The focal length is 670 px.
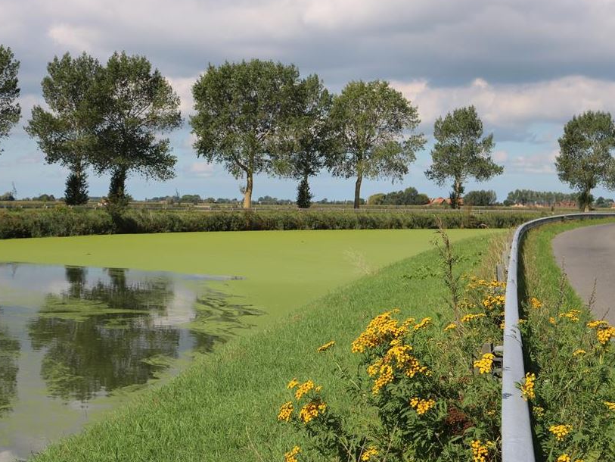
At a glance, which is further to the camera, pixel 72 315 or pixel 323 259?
pixel 323 259

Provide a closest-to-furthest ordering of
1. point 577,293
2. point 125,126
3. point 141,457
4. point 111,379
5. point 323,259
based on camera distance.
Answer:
1. point 141,457
2. point 111,379
3. point 577,293
4. point 323,259
5. point 125,126

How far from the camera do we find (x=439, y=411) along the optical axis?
13.3 feet

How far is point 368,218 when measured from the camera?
2051 inches

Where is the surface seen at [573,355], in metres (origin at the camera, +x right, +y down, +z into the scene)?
(2.13, 1.00, 5.41)

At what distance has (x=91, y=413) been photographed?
7414 millimetres

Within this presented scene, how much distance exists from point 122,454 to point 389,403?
2.69 meters

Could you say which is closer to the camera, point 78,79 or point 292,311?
point 292,311

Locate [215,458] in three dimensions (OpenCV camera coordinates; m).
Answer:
(-0.74, 1.84, 5.43)

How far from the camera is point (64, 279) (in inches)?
721

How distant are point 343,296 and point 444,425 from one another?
28.6ft

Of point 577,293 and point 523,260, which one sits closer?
point 577,293

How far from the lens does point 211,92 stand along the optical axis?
211 feet

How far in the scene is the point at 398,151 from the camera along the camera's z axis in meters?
69.0

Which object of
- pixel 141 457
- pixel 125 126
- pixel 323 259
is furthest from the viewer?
pixel 125 126

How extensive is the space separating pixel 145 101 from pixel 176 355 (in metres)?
54.1

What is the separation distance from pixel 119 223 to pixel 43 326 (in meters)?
26.4

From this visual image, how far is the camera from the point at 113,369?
9190mm

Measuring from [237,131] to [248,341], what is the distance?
5562cm

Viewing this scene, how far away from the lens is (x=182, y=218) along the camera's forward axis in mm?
41454

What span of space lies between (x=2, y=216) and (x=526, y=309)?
97.9 feet

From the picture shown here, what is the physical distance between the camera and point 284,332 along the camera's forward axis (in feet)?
33.1

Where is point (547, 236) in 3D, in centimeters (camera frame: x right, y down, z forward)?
(1007, 24, 2835)
